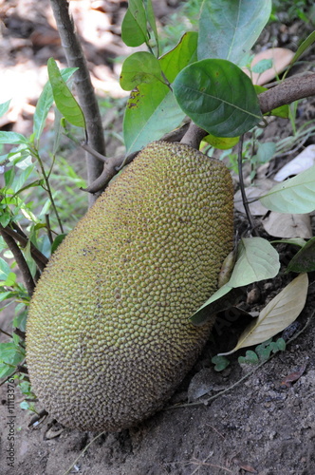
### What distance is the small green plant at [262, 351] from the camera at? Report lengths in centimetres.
Estimated at 102.3 centimetres.

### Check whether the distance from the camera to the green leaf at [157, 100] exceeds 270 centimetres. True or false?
False

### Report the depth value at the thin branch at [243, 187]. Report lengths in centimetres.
The depth is 110.0 centimetres.

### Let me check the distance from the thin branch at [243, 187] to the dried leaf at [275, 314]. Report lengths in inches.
Close to 7.6 inches.

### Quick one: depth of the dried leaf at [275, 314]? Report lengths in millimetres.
1021 millimetres or so.

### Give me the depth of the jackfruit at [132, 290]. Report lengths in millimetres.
About 981 millimetres from the camera.

